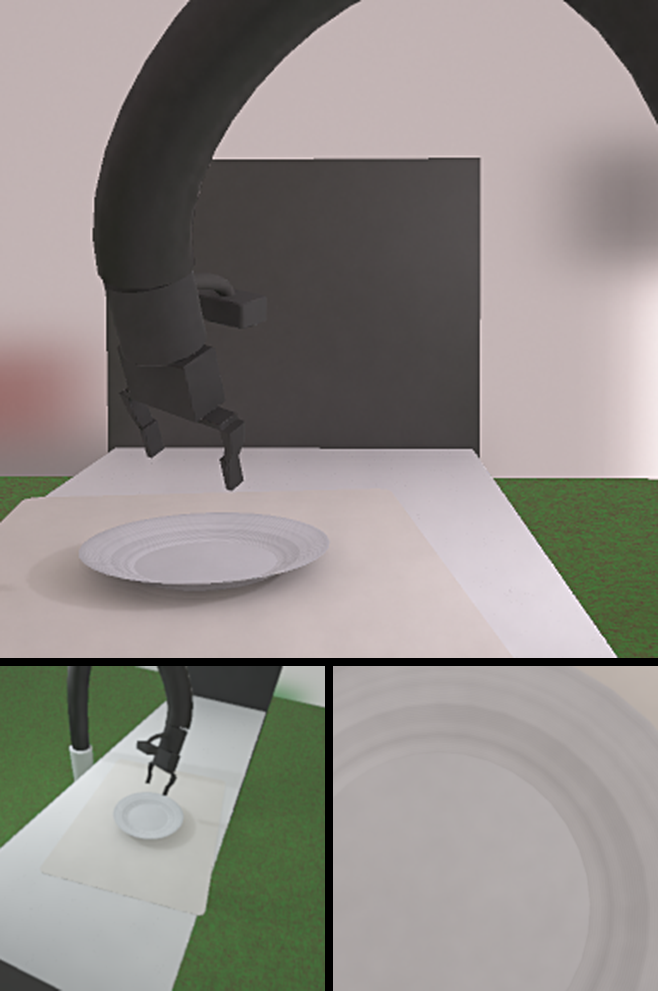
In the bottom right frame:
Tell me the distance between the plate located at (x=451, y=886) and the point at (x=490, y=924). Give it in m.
0.022 m

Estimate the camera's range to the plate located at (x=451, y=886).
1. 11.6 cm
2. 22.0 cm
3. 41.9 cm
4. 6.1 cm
2

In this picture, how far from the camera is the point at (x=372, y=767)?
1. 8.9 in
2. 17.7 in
1

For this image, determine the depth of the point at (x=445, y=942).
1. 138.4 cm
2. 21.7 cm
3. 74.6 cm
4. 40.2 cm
2

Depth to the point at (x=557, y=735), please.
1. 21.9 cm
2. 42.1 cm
1

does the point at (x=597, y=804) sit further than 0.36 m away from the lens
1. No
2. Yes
1

